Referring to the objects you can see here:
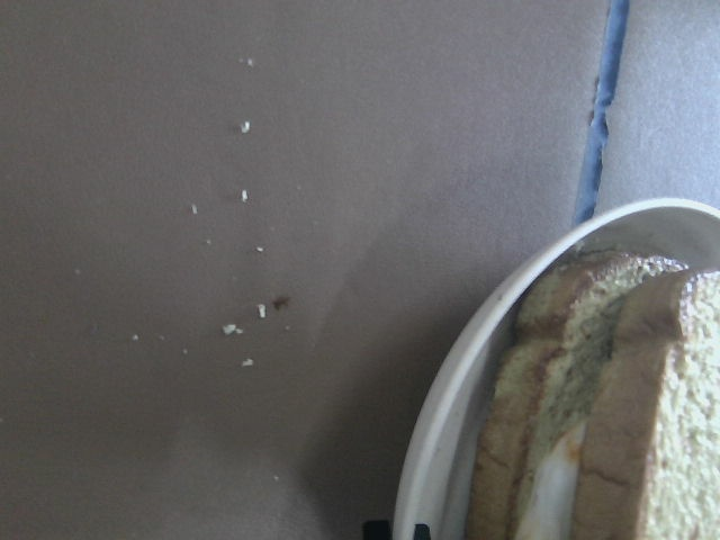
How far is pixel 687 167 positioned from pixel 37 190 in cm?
23.8

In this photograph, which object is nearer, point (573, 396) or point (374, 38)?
point (573, 396)

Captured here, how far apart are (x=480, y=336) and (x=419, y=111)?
75 mm

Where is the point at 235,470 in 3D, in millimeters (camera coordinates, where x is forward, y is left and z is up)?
(153, 37, -58)

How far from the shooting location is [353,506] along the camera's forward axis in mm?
169

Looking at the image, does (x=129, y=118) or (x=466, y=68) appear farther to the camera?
(x=466, y=68)

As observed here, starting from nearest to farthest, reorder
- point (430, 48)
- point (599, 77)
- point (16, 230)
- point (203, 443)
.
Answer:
point (16, 230)
point (203, 443)
point (430, 48)
point (599, 77)

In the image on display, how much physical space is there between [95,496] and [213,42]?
0.127 meters

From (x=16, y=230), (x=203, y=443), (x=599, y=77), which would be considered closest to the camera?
(x=16, y=230)

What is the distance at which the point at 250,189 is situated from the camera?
0.491 feet

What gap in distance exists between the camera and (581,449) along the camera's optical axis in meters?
0.132

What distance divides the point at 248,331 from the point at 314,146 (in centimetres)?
5.8

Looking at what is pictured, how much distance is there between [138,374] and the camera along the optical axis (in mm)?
141

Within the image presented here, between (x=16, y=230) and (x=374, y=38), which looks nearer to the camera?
(x=16, y=230)

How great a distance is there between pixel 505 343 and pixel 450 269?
0.031 m

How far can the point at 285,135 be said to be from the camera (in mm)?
153

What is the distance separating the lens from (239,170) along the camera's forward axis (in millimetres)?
148

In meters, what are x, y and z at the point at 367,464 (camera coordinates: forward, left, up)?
(0.170, -0.002, -0.062)

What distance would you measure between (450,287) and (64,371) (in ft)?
0.383

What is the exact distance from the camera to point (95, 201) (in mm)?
134

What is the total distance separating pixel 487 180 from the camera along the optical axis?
0.594ft

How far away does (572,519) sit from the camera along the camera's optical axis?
133 mm

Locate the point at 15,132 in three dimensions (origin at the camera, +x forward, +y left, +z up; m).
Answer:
(0.127, 0.084, 0.034)
